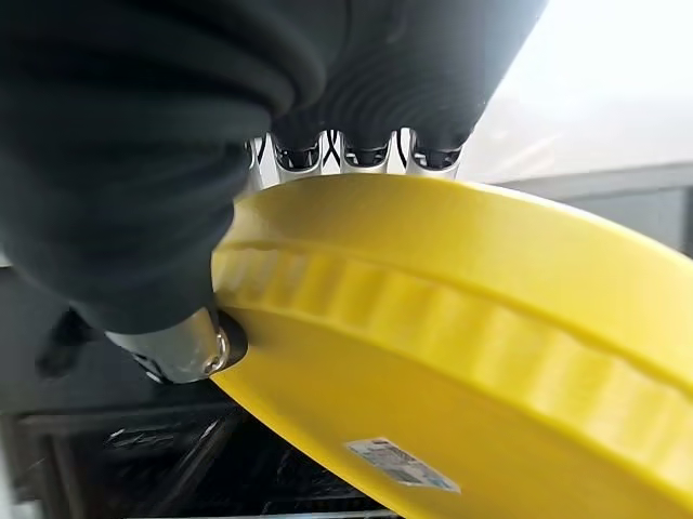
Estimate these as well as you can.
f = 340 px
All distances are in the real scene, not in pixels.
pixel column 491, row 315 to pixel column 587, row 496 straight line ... 0.067m
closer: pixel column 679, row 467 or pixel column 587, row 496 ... Pixel column 679, row 467
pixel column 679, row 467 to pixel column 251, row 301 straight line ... 0.088m
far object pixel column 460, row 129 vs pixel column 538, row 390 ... Pixel column 460, row 129
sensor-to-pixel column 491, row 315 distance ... 0.064m
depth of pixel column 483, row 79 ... 0.075m
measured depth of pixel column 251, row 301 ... 0.085m
